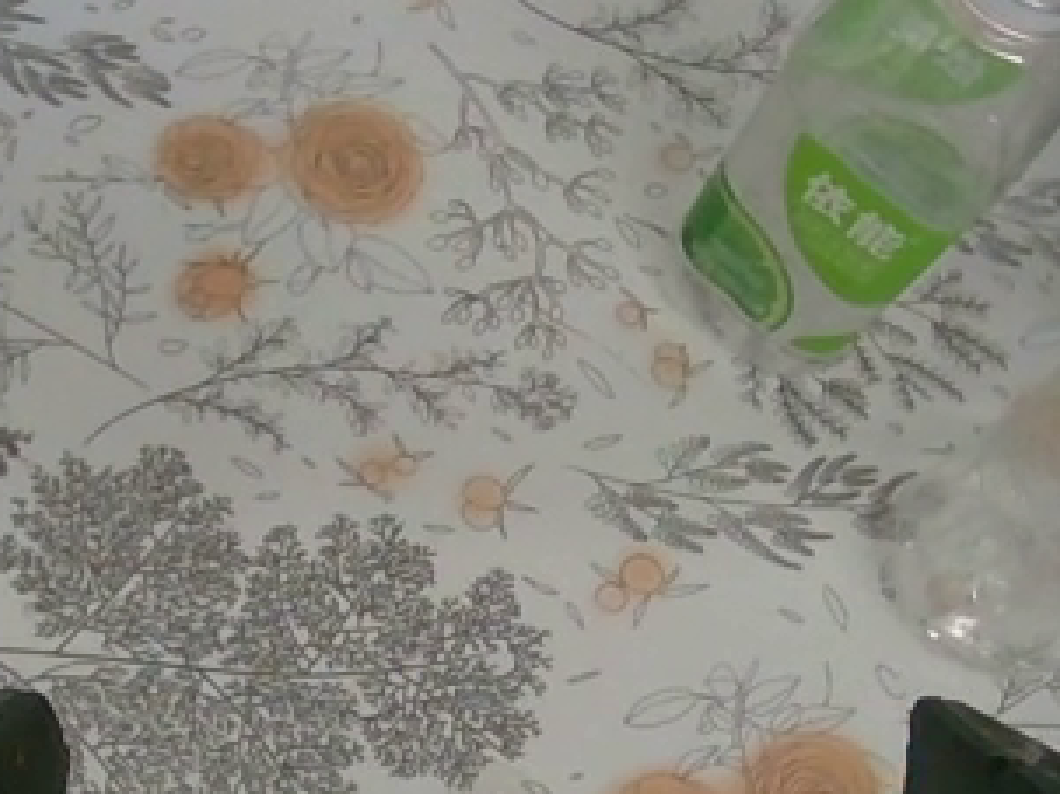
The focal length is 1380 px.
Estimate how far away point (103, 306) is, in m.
0.368
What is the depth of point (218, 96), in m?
0.390
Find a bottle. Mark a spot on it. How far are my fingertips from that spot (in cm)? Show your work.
Where the fingertips would meet: pixel (477, 721), depth ~ 14.9 cm
Bottle: pixel (935, 75), depth ~ 27.9 cm
Ahead = object depth - fingertip depth = 27.9 - 14.9 = 13.0 cm
Right of the fingertips ~ 9.5 cm
Down from the fingertips ~ -11.6 cm
Total distance = sqrt(ahead**2 + right**2 + down**2) = sqrt(13.0**2 + 9.5**2 + (-11.6)**2) = 19.8 cm
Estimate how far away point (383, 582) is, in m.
0.361
